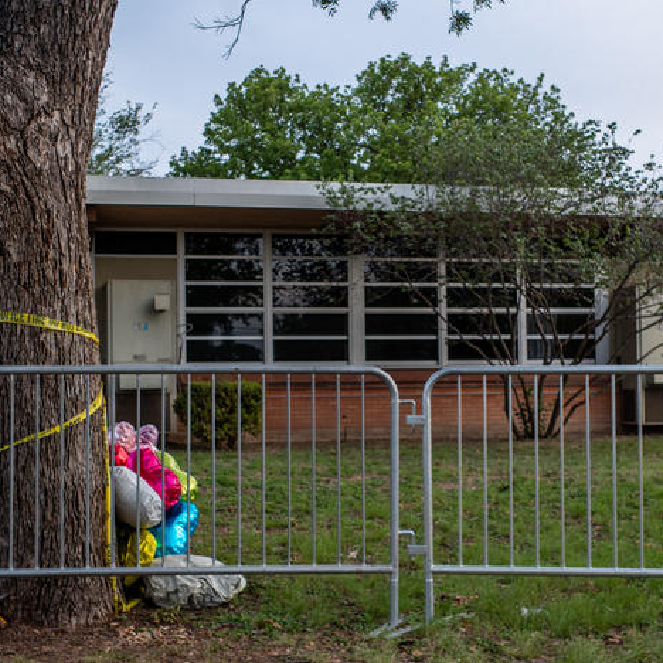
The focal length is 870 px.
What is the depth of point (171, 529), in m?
5.18
